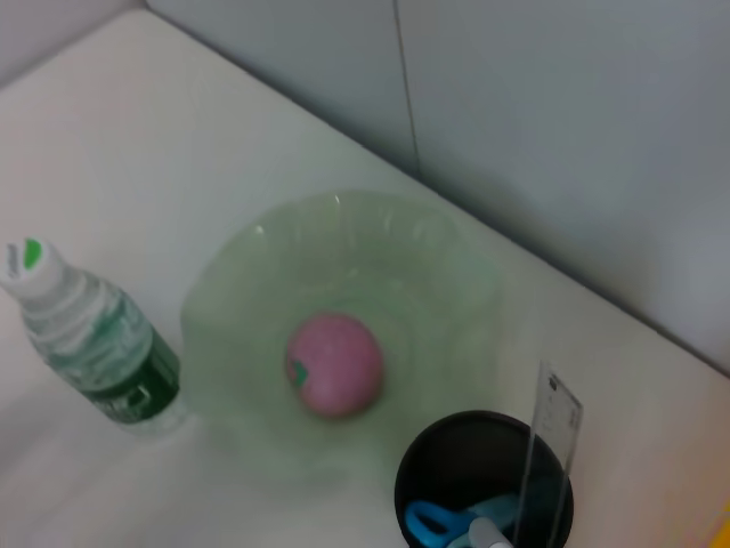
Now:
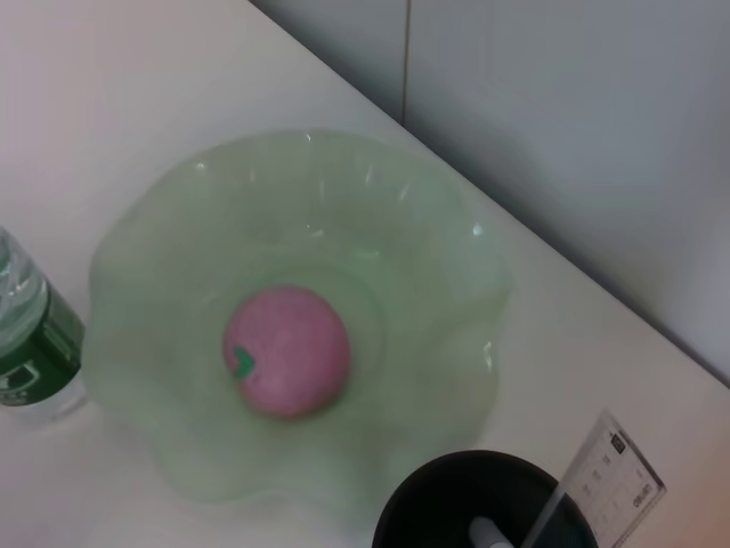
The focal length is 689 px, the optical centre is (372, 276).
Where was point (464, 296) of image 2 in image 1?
[469, 308]
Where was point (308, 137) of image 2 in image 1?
[337, 198]
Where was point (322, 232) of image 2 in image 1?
[355, 271]
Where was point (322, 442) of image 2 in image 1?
[367, 435]
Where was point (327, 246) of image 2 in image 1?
[361, 281]
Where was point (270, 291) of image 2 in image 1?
[316, 318]
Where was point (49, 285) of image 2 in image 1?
[153, 330]
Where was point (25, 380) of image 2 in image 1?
[139, 399]
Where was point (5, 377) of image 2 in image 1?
[125, 397]
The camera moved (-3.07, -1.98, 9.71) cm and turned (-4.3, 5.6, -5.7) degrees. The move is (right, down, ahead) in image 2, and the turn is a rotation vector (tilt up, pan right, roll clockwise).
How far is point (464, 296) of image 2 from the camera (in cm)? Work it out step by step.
Match in image 1: (469, 308)
Lens distortion: small
With the camera's turn undone = (469, 308) rotated by (4.3, -5.6, 5.7) degrees = (400, 262)
Disparity in x = 400 − 464 = -64 px
Pixels from centre = 400 − 372 = 28 px
Depth = (focal length × move right − pixels from centre × move ahead) / disparity = (689 × (-3.07) − 28 × 9.71) / (-64) = (-2115.23 − 271.88) / (-64) = -2387.11 / (-64) = 37.3 cm
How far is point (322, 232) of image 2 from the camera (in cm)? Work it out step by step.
Match in image 1: (355, 271)
Lens distortion: small
With the camera's turn undone = (355, 271) rotated by (4.3, -5.6, 5.7) degrees = (290, 214)
Disparity in x = 290 − 322 = -32 px
Pixels from centre = 290 − 372 = -82 px
Depth = (focal length × move right − pixels from centre × move ahead) / disparity = (689 × (-3.07) − (-82) × 9.71) / (-32) = (-2115.23 − (-796.22)) / (-32) = -1319.01 / (-32) = 41.2 cm
